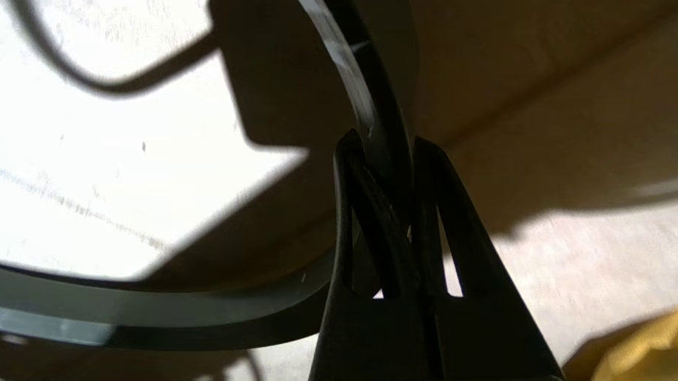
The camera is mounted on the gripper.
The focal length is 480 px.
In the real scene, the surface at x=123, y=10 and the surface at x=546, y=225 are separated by 0.151m, point to point.
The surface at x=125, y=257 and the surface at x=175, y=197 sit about 0.058m from each other.
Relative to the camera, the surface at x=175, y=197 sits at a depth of 0.178m.
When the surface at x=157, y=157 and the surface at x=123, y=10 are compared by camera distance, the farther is the surface at x=157, y=157.
